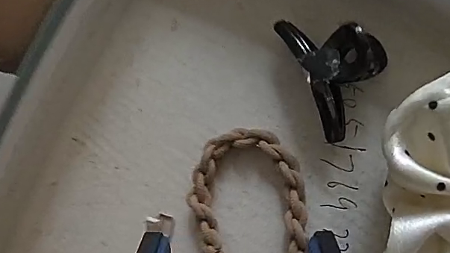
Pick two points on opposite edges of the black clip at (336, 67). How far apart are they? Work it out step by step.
Physical size ~ 2.5 cm
Opposite edges: (309, 81), (382, 46)
Size in pixels = sqrt((382 - 309)**2 + (81 - 46)**2) = 81 px
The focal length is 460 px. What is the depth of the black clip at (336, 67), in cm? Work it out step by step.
Distance from the camera = focal length * physical size / size in pixels = 460 * 2.5 / 81 = 14.2 cm
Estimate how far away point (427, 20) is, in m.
0.13
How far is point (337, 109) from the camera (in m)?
0.14
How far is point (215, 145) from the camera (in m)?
0.16
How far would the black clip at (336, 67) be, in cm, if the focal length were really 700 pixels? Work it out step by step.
Distance from the camera = focal length * physical size / size in pixels = 700 * 2.5 / 81 = 21.6 cm
